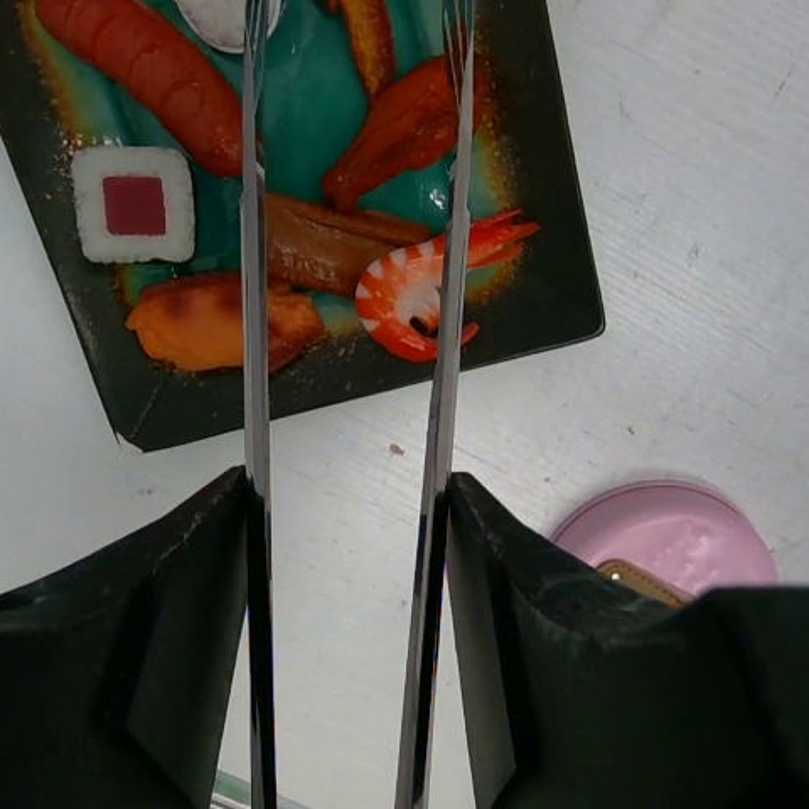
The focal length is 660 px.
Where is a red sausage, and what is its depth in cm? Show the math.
Pixel: (118, 34)
Edge pixels: (131, 93), (182, 35)
Size in the image = √((182 - 131)² + (93 - 35)²) = 77 px
Actual size ≈ 2.7 cm
Depth = focal length · actual size / size in the image = 660 · 2.7 / 77 = 23.1 cm
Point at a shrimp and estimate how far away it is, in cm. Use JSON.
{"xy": [398, 285], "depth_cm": 24.8}
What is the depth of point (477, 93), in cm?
24.3
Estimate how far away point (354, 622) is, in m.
0.331
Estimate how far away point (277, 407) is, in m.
0.275
